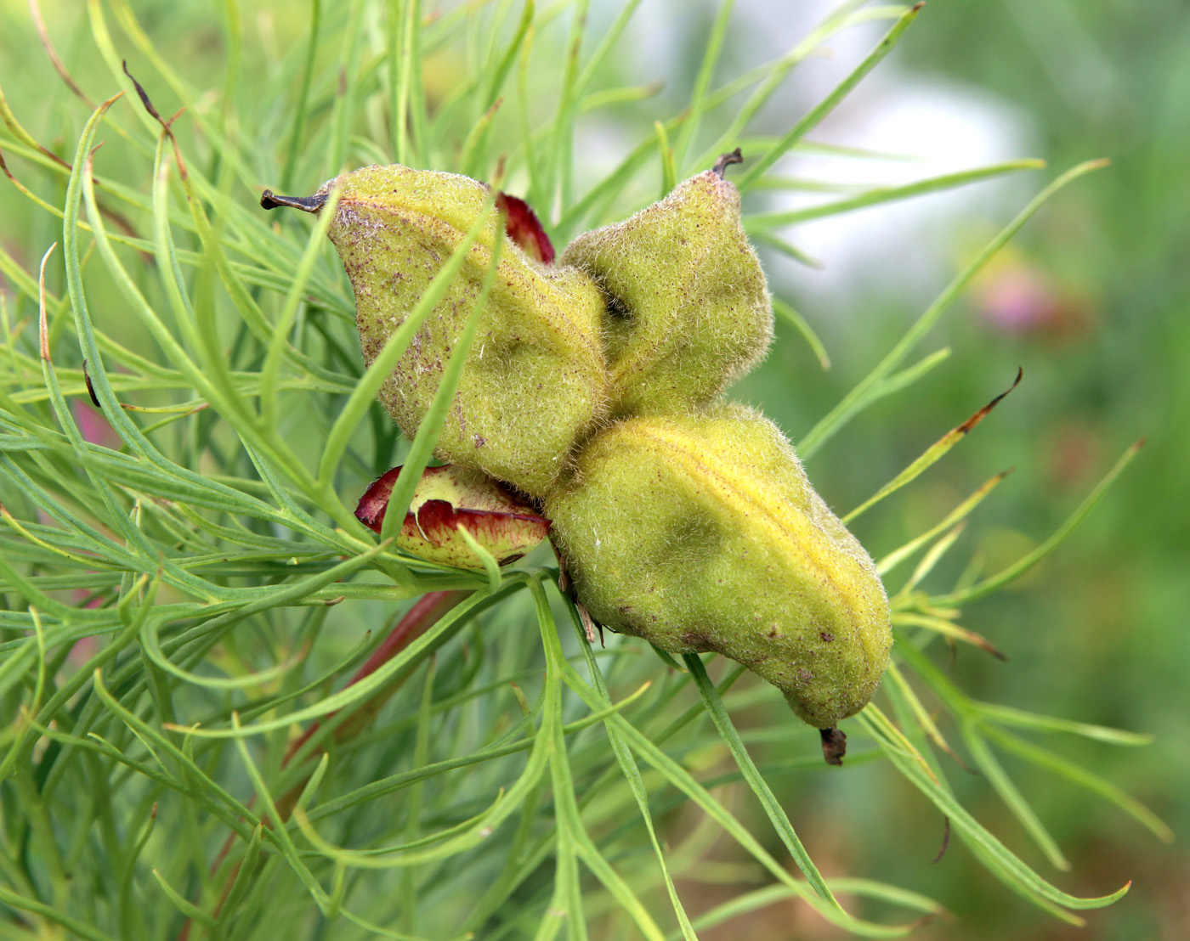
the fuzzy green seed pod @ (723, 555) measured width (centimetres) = 1.3
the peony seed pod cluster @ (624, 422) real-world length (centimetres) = 3.9
